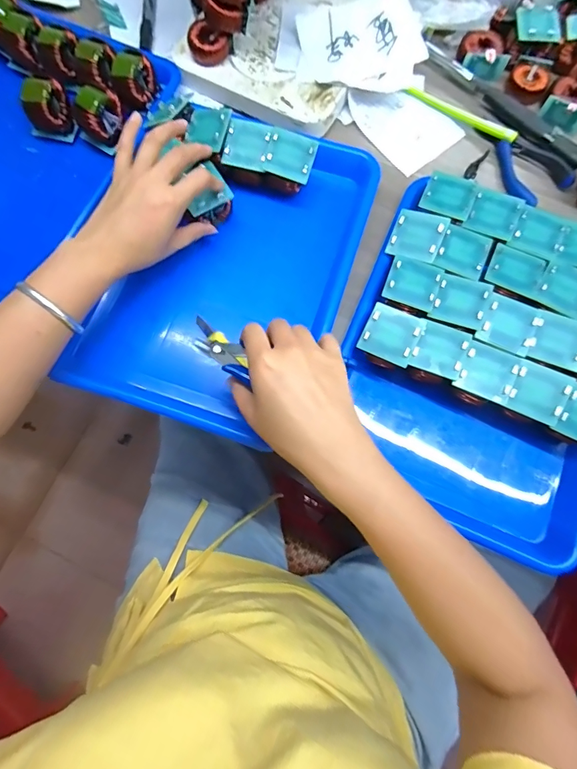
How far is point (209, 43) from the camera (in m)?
0.41
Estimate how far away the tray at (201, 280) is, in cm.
38.7
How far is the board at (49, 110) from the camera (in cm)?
41.5
